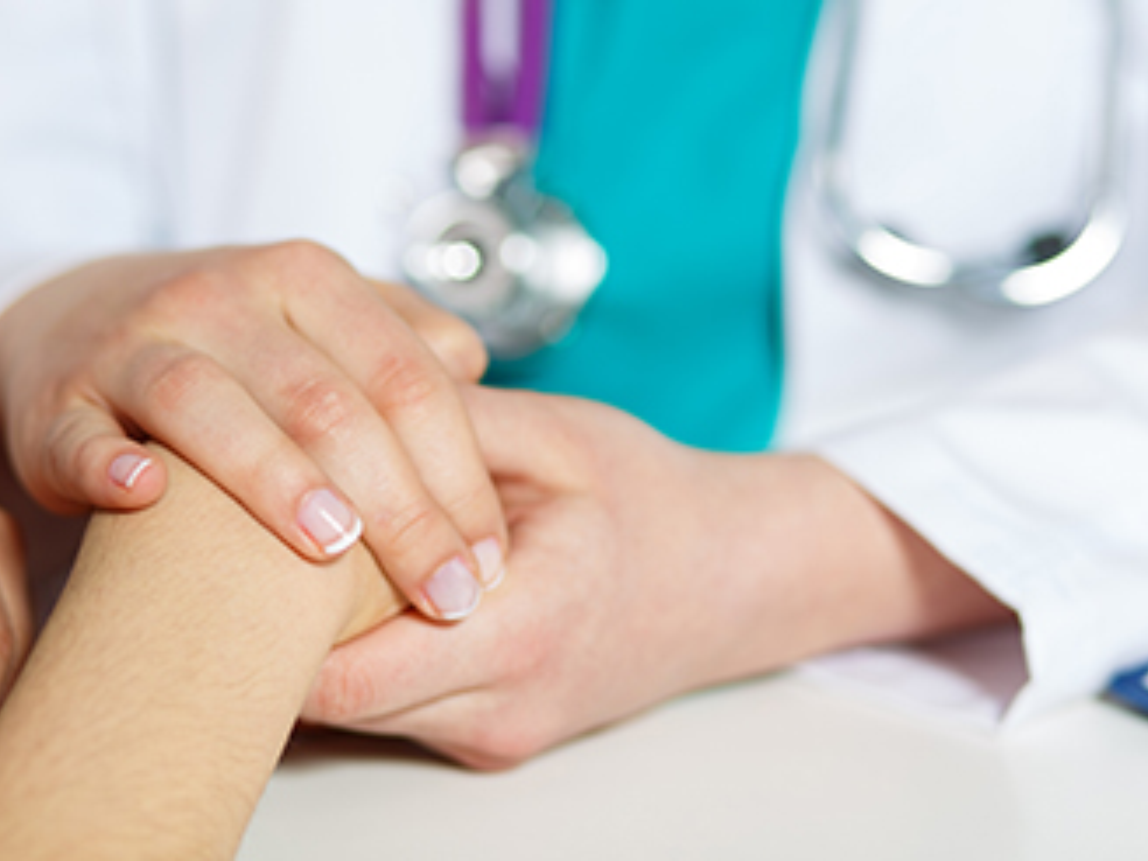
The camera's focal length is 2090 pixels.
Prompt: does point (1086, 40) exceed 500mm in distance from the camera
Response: yes

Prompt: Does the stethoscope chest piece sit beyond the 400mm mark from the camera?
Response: yes

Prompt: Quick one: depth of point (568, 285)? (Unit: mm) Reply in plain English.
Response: The depth of point (568, 285) is 669mm.

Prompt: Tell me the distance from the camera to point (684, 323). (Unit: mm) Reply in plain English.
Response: The camera depth at point (684, 323) is 701mm.

